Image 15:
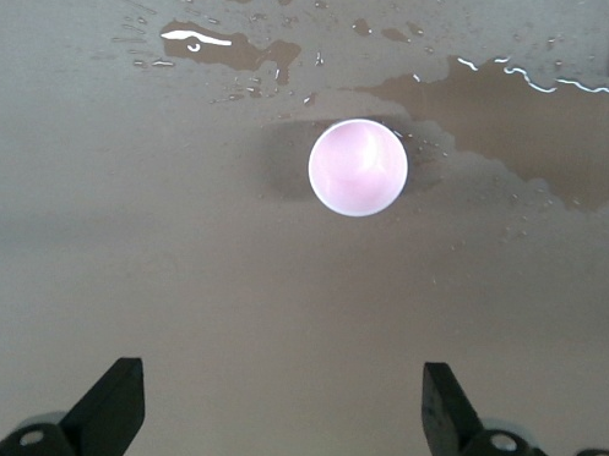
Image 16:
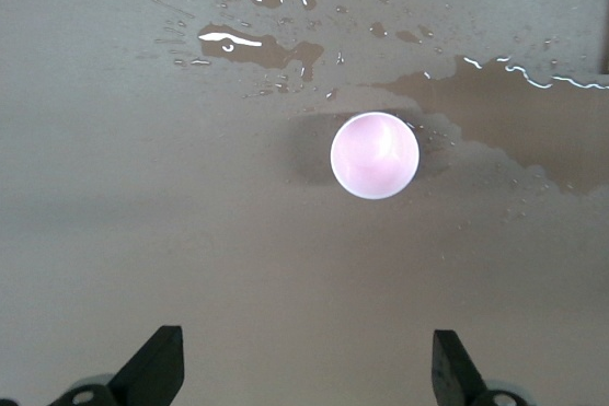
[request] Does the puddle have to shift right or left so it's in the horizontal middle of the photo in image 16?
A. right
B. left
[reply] B.
